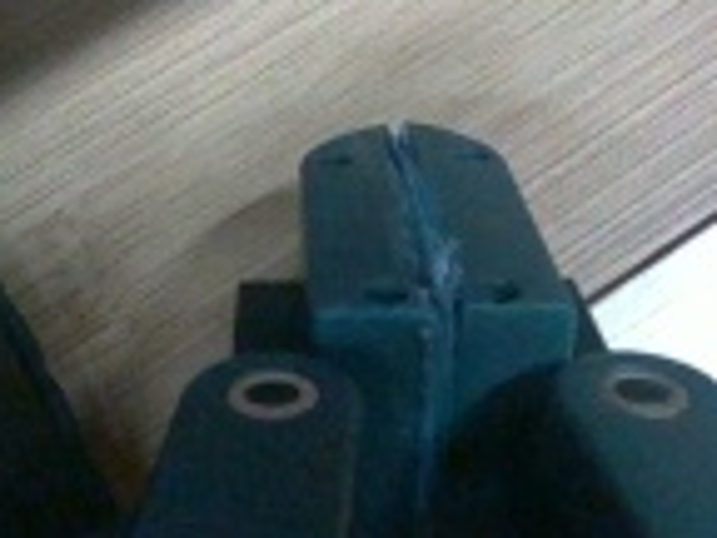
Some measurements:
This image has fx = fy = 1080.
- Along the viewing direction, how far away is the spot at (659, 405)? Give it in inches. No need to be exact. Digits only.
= 3
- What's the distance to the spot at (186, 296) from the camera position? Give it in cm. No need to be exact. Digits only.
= 12
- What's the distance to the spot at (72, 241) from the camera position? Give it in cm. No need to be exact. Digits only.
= 12
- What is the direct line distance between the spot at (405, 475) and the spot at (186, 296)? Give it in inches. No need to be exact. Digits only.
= 2
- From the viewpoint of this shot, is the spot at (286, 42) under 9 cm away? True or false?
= False.
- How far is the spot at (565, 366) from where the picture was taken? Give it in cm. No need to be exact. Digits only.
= 8
